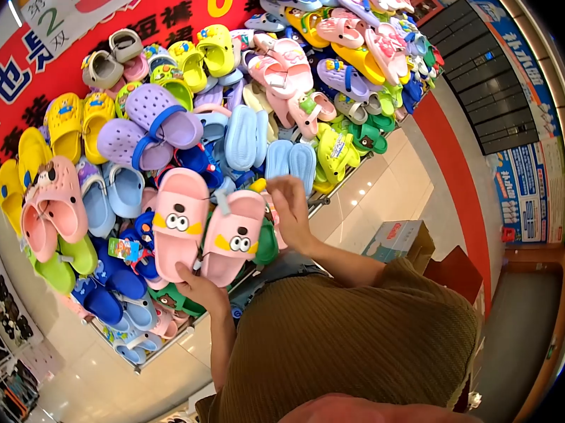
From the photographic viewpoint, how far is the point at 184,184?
34.9 centimetres

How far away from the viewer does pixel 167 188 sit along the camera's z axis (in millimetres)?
341

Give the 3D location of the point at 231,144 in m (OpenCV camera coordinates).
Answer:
(-0.121, -0.160, 0.492)

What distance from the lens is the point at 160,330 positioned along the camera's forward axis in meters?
0.472

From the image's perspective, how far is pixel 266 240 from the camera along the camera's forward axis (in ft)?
1.785

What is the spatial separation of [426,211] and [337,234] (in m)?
1.327

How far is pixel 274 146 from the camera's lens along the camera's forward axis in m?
0.687

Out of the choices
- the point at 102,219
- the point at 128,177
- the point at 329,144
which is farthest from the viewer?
the point at 329,144

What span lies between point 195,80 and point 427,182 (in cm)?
272.4

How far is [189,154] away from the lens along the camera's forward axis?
0.449m

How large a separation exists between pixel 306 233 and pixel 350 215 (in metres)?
1.702

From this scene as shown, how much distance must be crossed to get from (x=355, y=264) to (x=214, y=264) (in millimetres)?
276

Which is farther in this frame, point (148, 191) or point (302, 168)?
point (302, 168)

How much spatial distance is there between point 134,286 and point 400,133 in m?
2.518

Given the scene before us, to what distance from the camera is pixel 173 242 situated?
35.7 centimetres

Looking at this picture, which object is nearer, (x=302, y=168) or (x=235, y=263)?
(x=235, y=263)

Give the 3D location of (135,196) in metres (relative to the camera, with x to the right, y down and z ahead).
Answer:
(-0.327, -0.035, 0.405)

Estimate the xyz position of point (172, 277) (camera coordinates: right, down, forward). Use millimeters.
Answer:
(-207, 127, 360)

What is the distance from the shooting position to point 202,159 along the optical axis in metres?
0.459

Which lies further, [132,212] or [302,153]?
[302,153]

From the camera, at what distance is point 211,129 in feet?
1.766

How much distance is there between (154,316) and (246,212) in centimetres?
38.4

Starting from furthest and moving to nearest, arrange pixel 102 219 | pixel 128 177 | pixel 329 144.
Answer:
pixel 329 144
pixel 128 177
pixel 102 219
